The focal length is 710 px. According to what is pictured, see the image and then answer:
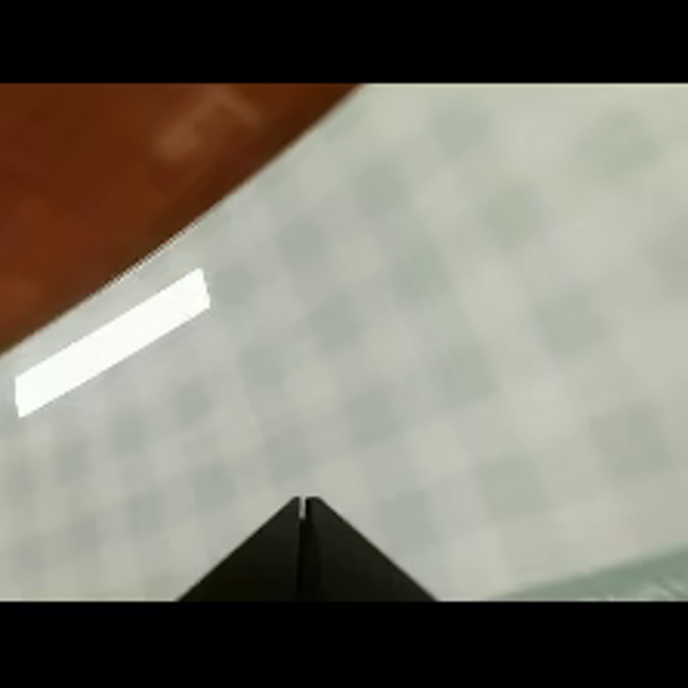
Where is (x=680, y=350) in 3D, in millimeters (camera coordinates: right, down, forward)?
(198, 4, 435)

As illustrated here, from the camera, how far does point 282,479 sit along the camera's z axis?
55.2 cm

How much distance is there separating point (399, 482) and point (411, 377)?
0.08 meters

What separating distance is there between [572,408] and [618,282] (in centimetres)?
8.4

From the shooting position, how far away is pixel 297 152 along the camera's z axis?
24.04 inches

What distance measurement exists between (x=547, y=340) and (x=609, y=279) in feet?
0.17

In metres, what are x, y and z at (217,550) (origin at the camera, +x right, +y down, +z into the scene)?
(-0.104, 0.170, 0.567)

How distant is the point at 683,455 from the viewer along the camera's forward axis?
42.1 cm

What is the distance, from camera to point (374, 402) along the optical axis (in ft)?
1.73

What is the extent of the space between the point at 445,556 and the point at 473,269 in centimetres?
20.0

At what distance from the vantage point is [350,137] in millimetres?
588

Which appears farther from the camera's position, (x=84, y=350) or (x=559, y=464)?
(x=84, y=350)

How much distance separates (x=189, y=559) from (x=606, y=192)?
420 mm

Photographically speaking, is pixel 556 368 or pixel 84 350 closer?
pixel 556 368

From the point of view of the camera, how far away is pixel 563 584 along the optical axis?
438 millimetres

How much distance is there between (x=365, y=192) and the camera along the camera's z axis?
0.57m

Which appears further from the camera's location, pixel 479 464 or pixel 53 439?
pixel 53 439

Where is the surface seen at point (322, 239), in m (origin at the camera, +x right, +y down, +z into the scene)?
(-0.018, -0.085, 0.581)

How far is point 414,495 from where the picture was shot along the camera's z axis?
0.49m

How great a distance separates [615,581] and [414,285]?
238mm

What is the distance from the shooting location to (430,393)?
0.51 meters
